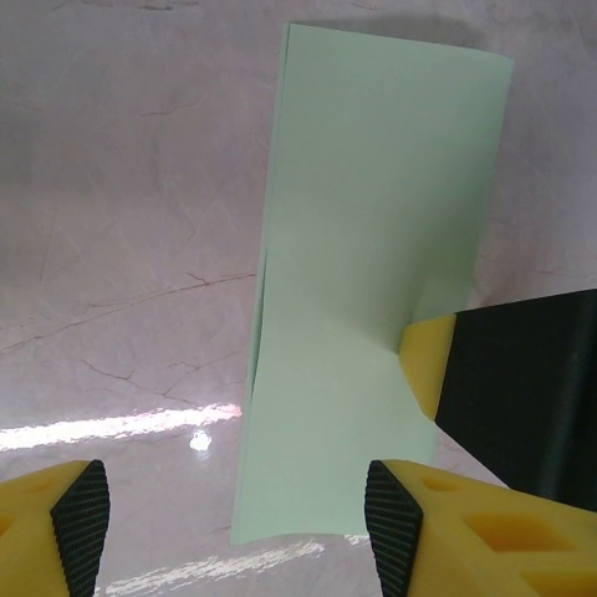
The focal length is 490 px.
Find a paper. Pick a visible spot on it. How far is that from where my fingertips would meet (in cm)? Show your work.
Where the fingertips would meet: pixel (235, 485), depth ≈ 9.3 cm
Paper: pixel (389, 123), depth ≈ 17.8 cm
Forward = object depth − fingertip depth = 17.8 − 9.3 = 8.5 cm
Right of the fingertips ≈ 5.7 cm
Down from the fingertips ≈ -10.0 cm
Total distance = √(forward² + right² + down²) = √(8.5² + 5.7² + (-10.0)²) = 14.3 cm
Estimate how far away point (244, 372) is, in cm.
17.6
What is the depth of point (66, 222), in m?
0.135
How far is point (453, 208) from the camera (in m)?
0.204
